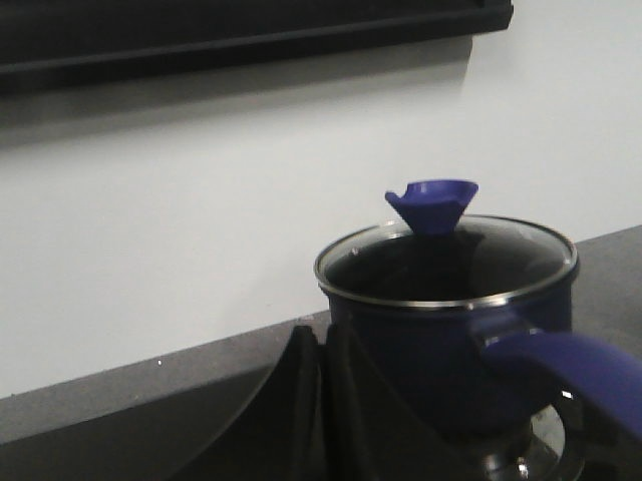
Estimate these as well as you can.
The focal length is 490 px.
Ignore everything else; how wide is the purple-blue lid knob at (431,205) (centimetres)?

roughly 4.8 cm

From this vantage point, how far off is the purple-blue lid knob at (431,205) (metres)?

I'd say 0.320 m.

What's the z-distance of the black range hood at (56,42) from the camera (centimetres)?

It's roughly 42.0 cm from the lens.

